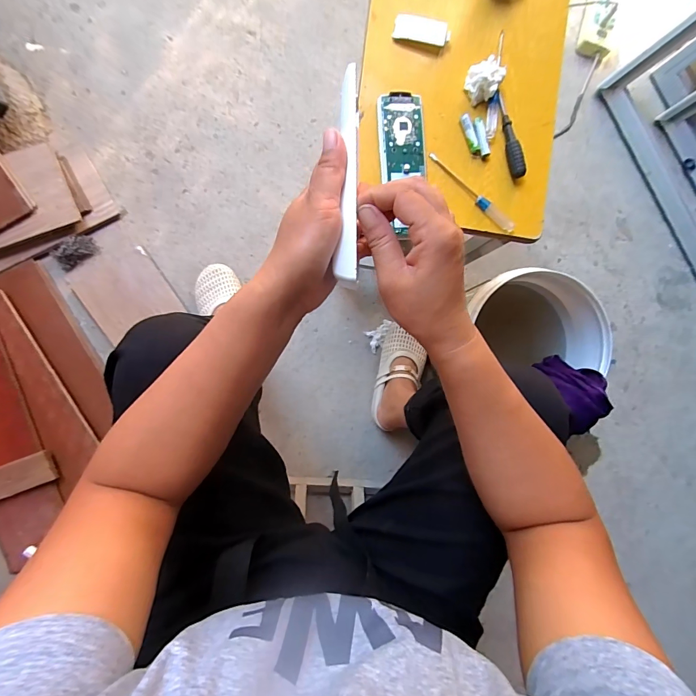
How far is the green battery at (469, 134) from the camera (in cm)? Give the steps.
Edge pixels: (463, 114), (476, 156)
True size across the view ≈ 5.0 cm
Size in pixels = √((476 - 463)² + (156 - 114)²) = 44 px
Focal length ≈ 370 px
Distance = focal length × true size / size in pixels = 370 × 5.0 / 44 = 42.0 cm
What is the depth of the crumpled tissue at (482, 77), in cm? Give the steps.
Edge pixels: (464, 91), (506, 68)
True size across the view ≈ 5.3 cm
Size in pixels = √((506 - 464)² + (91 - 68)²) = 48 px
Distance = focal length × true size / size in pixels = 370 × 5.3 / 48 = 40.9 cm
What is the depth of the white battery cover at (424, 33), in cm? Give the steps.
Edge pixels: (394, 25), (449, 35)
True size across the view ≈ 6.2 cm
Size in pixels = √((449 - 394)² + (35 - 25)²) = 56 px
Distance = focal length × true size / size in pixels = 370 × 6.2 / 56 = 41.0 cm
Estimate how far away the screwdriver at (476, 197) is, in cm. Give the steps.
Edge pixels: (431, 153), (512, 232)
True size across the view ≈ 12.9 cm
Size in pixels = √((512 - 431)² + (232 - 153)²) = 113 px
Distance = focal length × true size / size in pixels = 370 × 12.9 / 113 = 42.2 cm
